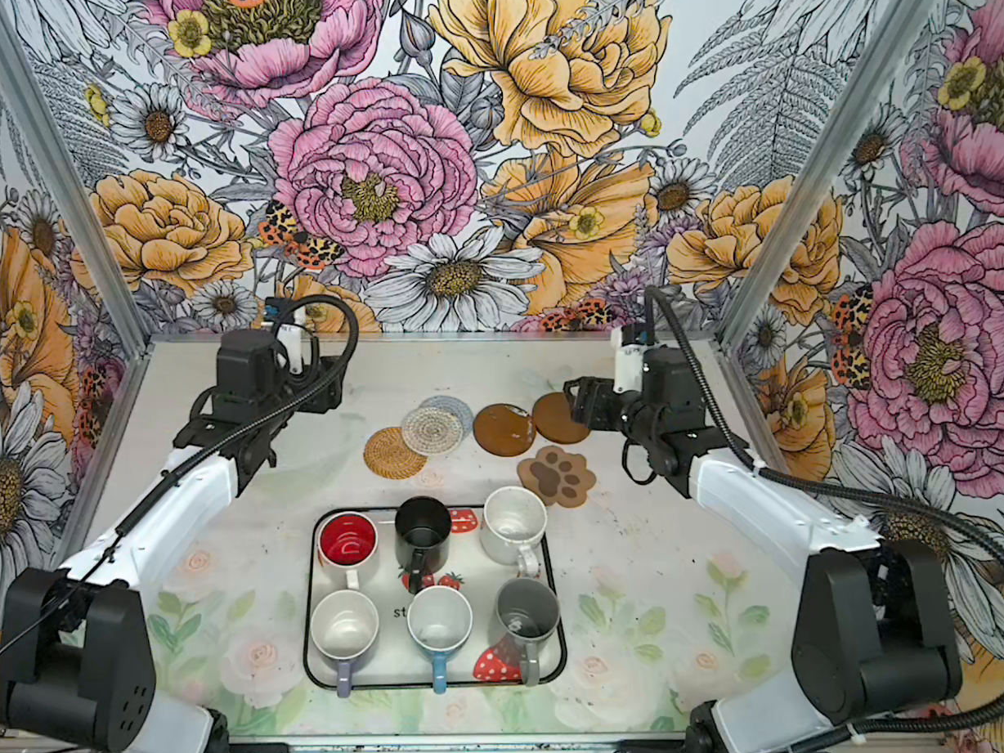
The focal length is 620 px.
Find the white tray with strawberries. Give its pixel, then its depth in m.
(384, 624), 0.877 m
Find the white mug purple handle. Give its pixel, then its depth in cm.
(346, 625), 85.4 cm
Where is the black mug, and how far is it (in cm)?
(423, 525), 92.1 cm
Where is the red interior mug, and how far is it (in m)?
(348, 540), 0.931 m
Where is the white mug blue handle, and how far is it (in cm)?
(441, 625), 85.9 cm
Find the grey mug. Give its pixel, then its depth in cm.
(528, 611), 84.9 cm
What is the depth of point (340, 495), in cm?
101.3
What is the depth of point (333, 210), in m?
1.073
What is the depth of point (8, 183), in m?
0.889
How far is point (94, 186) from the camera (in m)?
1.037
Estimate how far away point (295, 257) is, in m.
1.144
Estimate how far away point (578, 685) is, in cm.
82.2
